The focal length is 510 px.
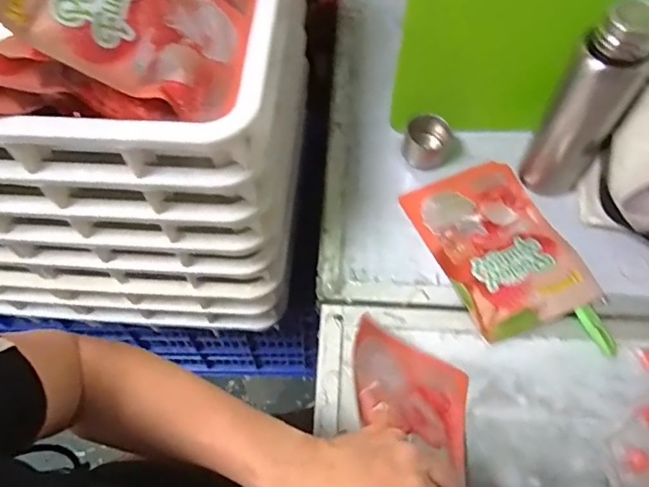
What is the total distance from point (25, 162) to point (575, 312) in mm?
613

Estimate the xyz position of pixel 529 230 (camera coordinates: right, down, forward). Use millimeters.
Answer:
(263, -17, 656)

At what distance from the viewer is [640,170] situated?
0.577m

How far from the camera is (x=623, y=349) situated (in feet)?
1.917

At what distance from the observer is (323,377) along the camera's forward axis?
56.7 centimetres

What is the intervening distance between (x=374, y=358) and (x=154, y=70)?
0.337 meters

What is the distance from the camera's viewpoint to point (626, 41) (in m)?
0.490

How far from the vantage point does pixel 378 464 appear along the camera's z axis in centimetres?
35.8

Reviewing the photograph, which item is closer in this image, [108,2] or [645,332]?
[108,2]

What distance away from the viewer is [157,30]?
439mm

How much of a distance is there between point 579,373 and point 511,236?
0.180 metres

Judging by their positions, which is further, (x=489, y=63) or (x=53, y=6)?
(x=489, y=63)

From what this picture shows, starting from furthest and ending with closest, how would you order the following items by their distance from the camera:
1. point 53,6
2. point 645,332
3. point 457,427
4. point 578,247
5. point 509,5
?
point 509,5, point 578,247, point 645,332, point 457,427, point 53,6

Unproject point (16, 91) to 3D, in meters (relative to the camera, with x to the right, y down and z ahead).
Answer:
(-0.254, -0.125, 0.417)

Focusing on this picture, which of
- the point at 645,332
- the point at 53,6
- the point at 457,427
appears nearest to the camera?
the point at 53,6

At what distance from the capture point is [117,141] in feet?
1.392

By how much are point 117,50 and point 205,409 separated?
29.5 cm

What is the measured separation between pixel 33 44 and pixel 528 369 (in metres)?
0.567

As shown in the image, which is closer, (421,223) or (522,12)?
(421,223)

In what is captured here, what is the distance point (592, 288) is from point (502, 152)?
24.5 cm

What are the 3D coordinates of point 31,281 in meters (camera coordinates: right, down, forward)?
(-0.399, 0.052, 0.692)

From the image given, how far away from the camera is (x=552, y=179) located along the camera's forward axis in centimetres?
68.7

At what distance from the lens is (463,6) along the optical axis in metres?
0.768
